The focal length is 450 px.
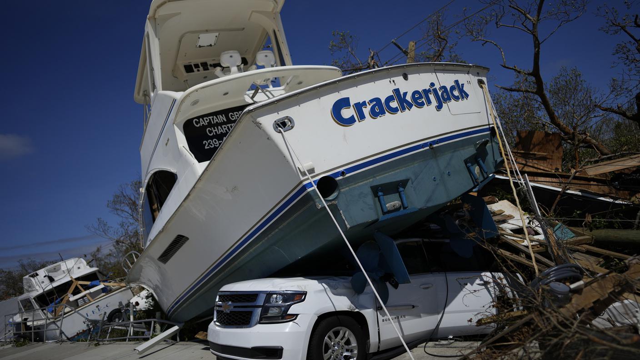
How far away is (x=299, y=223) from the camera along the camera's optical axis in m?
4.73

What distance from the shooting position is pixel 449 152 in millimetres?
5371

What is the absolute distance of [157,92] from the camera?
7.19m

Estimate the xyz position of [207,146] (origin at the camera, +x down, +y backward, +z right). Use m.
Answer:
(-0.49, -6.61, -1.67)

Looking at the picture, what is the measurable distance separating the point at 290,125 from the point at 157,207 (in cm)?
397

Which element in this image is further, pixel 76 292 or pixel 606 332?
pixel 76 292

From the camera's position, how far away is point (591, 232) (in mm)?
6664

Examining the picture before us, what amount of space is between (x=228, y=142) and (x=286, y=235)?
118 centimetres

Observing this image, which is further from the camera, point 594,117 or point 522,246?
point 594,117

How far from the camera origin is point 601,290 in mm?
3096

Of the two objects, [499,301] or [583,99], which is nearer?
[499,301]

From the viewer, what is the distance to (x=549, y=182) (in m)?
7.80

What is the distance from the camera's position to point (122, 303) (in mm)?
12953

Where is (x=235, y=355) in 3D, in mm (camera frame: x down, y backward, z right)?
(1710, -4340, -821)

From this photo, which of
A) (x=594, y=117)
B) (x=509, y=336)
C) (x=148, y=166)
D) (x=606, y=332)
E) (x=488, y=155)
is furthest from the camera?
(x=594, y=117)

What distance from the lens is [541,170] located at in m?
8.05

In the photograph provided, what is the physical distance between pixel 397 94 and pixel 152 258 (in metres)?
4.97

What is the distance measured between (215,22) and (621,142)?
1040cm

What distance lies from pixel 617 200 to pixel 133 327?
393 inches

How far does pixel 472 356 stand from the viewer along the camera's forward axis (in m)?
3.76

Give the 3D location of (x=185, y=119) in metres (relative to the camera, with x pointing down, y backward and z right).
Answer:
(-0.88, -6.45, -1.94)

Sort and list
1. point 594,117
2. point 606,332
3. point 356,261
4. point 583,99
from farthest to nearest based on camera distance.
1. point 583,99
2. point 594,117
3. point 356,261
4. point 606,332

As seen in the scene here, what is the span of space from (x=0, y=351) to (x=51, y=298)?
2004 millimetres
